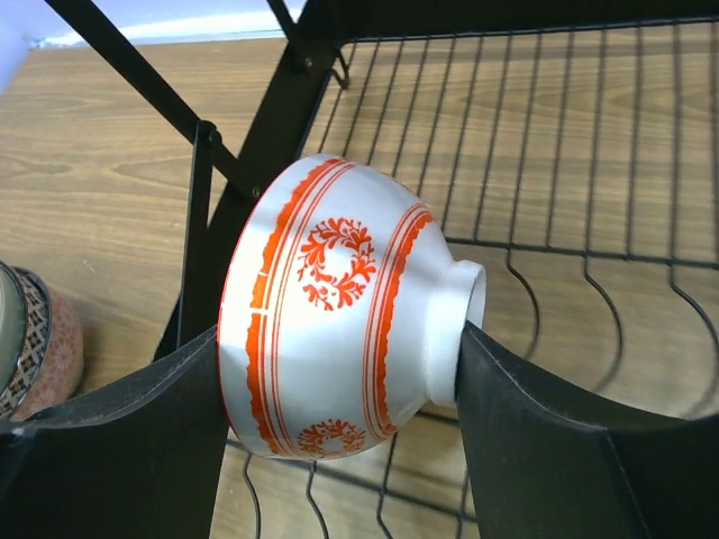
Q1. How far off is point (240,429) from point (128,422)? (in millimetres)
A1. about 54 mm

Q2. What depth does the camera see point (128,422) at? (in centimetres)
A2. about 7.7 cm

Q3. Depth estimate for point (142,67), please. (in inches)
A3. about 6.3 in

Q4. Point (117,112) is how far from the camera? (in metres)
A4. about 0.406 m

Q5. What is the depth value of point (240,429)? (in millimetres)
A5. about 127 mm

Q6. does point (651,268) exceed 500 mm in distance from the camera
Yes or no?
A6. no

